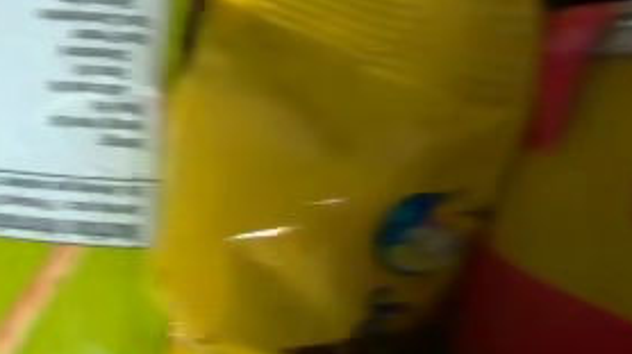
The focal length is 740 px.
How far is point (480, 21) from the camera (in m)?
0.080
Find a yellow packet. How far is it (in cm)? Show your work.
Pixel: (353, 96)
Opposite edges: (168, 126), (495, 179)
Size in the image = √((495 − 168)² + (179 − 126)²) = 331 px
Real size ≈ 4.0 cm
Distance = focal length × real size / size in the image = 740 × 4.0 / 331 = 8.9 cm
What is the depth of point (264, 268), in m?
0.086
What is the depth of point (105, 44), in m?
0.097
